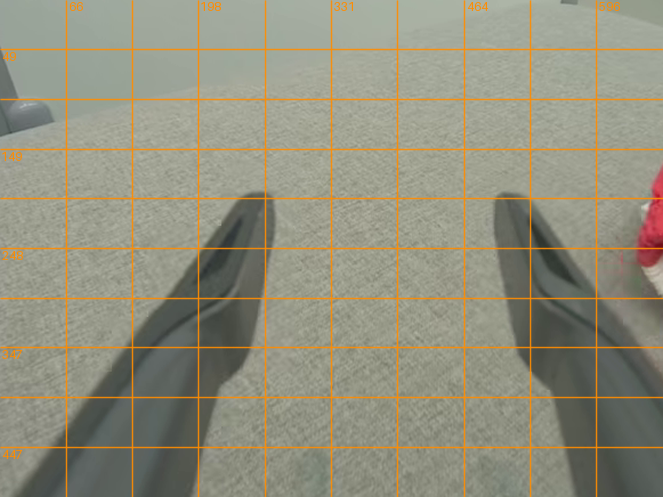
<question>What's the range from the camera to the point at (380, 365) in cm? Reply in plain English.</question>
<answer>The point at (380, 365) is at a depth of 17.9 centimeters.</answer>
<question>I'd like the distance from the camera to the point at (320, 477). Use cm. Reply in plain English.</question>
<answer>Measured from the camera, the point at (320, 477) is 15.4 centimeters away.</answer>
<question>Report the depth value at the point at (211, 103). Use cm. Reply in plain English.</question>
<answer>From where the picture was taken, the point at (211, 103) is about 33.0 centimeters away.</answer>
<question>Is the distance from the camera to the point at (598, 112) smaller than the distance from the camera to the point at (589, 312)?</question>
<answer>no</answer>
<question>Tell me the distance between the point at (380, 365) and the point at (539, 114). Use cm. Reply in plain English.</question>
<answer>Taking depth into account, the point at (380, 365) and the point at (539, 114) are 19.8 centimeters apart.</answer>
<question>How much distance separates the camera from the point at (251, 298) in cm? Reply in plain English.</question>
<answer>The camera sees the point at (251, 298) at a depth of 9.0 centimeters.</answer>
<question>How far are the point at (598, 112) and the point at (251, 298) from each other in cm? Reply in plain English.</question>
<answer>A straight line from the point at (598, 112) to the point at (251, 298) would be 28.9 centimeters long.</answer>
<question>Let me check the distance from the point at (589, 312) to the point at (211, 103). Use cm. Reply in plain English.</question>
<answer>The Euclidean distance from the point at (589, 312) to the point at (211, 103) measures 29.2 centimeters.</answer>
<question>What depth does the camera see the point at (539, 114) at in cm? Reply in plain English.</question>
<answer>From the viewpoint of this photo, the point at (539, 114) is 30.4 centimeters away.</answer>
